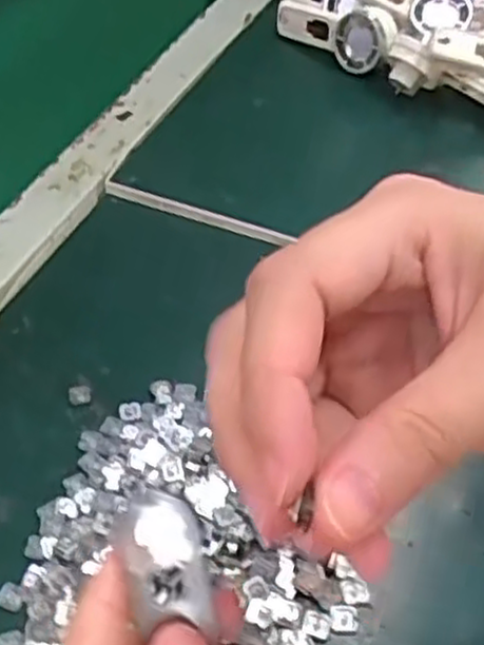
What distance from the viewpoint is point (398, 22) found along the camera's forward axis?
530 mm

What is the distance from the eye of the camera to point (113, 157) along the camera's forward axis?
50.1 centimetres

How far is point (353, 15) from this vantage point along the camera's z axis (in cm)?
52.4

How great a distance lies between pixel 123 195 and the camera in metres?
0.475

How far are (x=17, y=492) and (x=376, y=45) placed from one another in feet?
1.186

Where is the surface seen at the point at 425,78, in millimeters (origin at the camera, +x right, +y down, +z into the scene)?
(115, -153, 509)

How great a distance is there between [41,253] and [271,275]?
320 mm

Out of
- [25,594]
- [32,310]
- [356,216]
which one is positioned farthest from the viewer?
[32,310]

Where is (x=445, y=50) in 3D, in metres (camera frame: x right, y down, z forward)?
(0.121, -0.163, 0.484)

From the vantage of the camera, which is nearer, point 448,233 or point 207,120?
point 448,233

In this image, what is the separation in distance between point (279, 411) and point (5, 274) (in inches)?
12.72

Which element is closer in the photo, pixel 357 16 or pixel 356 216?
pixel 356 216

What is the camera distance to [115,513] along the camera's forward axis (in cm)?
33.3

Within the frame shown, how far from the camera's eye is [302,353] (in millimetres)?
151

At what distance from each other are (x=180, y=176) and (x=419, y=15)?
192 millimetres

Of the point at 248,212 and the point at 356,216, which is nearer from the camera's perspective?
the point at 356,216

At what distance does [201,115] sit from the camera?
51.2 cm

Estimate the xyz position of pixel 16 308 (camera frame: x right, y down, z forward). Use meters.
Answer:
(-0.122, -0.008, 0.420)

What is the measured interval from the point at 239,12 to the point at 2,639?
0.476 m

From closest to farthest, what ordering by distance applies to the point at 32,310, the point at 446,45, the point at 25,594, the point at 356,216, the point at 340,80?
the point at 356,216 < the point at 25,594 < the point at 32,310 < the point at 446,45 < the point at 340,80

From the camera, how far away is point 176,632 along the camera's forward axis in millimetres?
175

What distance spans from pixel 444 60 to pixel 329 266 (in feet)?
1.228

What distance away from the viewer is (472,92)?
1.664 feet
